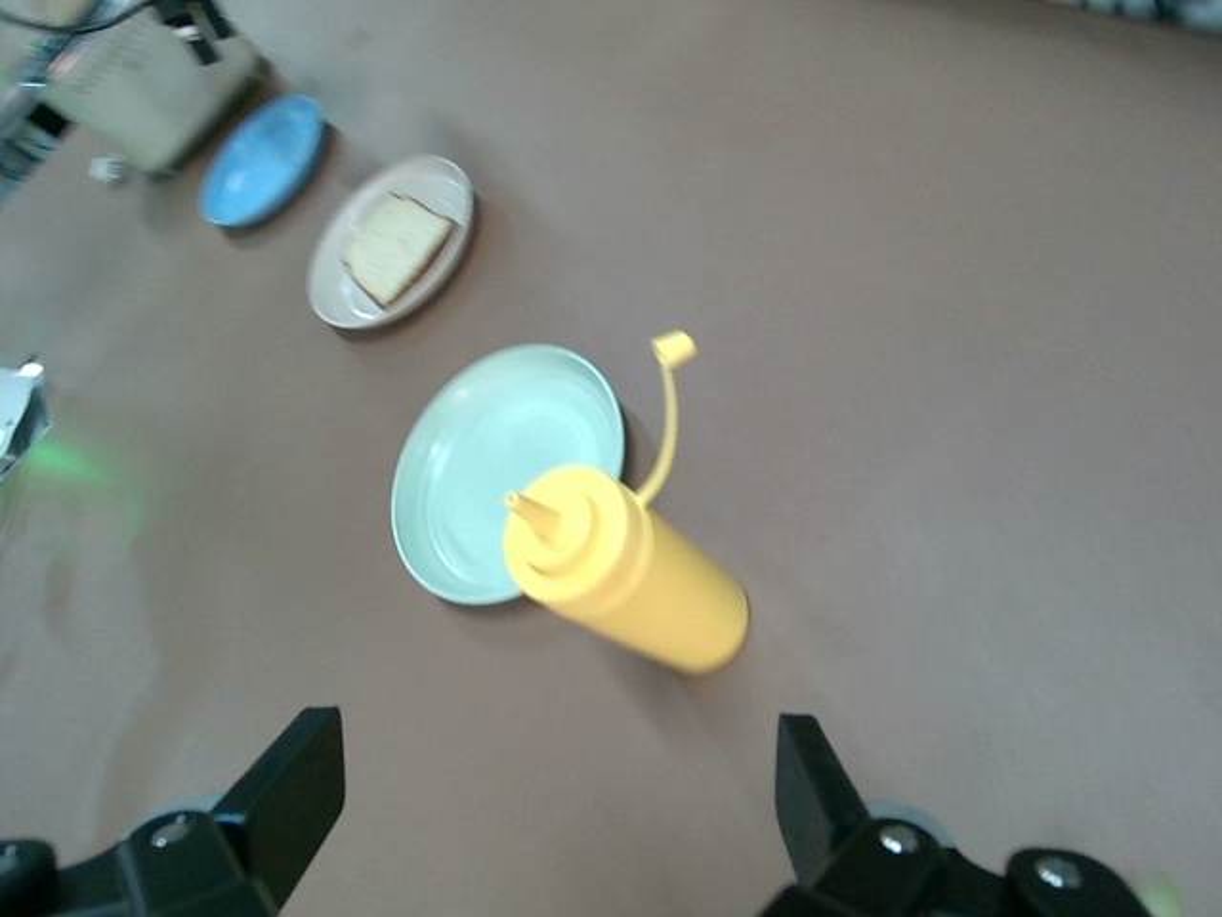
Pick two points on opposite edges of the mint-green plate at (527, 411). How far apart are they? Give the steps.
Physical span ≈ 19.7 cm
Edges: (412, 572), (588, 363)
Span in the image = √((588 − 412)² + (572 − 363)²) = 273 px
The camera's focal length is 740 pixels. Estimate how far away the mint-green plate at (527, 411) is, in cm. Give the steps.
Distance = focal length × physical span / span in the image = 740 × 19.7 / 273 = 53.4 cm
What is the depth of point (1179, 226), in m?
0.408
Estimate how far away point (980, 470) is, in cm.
40.5
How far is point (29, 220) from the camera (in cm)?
131.1
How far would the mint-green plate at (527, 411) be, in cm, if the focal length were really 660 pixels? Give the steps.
Distance = focal length × physical span / span in the image = 660 × 19.7 / 273 = 47.6 cm
